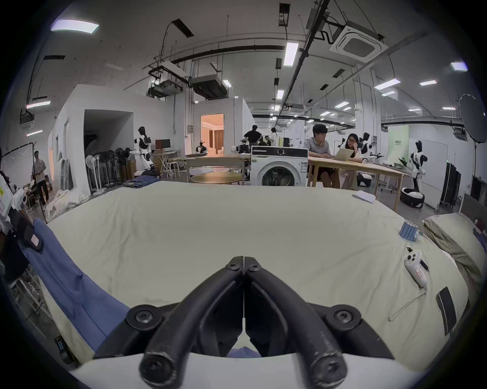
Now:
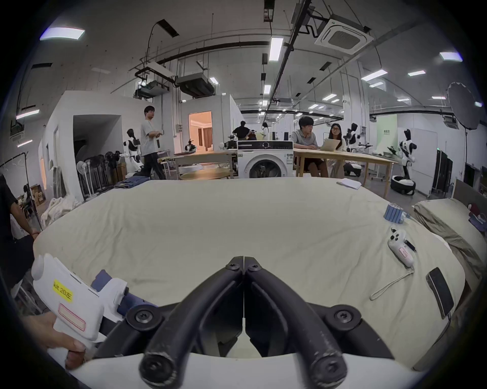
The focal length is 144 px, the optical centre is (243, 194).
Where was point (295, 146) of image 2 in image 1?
[309, 154]
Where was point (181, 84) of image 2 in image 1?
[194, 85]
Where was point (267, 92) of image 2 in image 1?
[280, 97]
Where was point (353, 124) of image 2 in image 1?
[365, 134]
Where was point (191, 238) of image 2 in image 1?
[208, 253]
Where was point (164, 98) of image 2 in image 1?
[177, 98]
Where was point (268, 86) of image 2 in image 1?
[281, 92]
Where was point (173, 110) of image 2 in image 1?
[185, 111]
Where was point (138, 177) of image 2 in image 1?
[148, 177]
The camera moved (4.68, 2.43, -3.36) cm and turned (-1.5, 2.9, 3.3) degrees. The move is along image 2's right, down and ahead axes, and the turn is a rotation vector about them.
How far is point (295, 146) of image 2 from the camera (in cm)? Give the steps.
In image 1: (309, 154)
Lens distortion: too large to triangulate
Estimated depth ≈ 192.5 cm
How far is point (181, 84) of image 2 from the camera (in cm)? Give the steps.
In image 1: (194, 85)
Lens distortion: too large to triangulate
Estimated depth ≈ 399.9 cm
